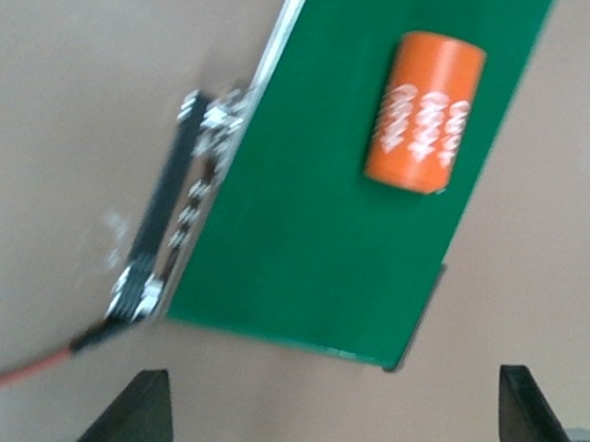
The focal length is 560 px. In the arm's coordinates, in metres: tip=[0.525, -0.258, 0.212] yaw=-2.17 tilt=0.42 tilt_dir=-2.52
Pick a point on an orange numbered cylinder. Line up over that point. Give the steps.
Orange numbered cylinder: pixel (434, 78)
Going straight down, the gripper lands at: (244, 228)
Error right in the image ≈ 0.103 m
Error up in the image ≈ 0.078 m
Image right, in the arm's axes = (cos(yaw), sin(yaw)) = (cos(-2.17), sin(-2.17)) = (-0.564, -0.826)
Image up, in the arm's axes = (-sin(yaw), cos(yaw)) = (0.826, -0.564)
Move = error right * image right + error up * image up = 0.103 * (-0.564, -0.826) + 0.078 * (0.826, -0.564) = (0.006, -0.129) m
Goal = tip + move = (0.525, -0.258) + (0.006, -0.129) = (0.531, -0.387) m
Distance to move = sqrt(0.006^2 + (-0.129)^2) = 0.129 m
Lined up before moving (within 0.02 m)? 0.129 >= 0.02, so no
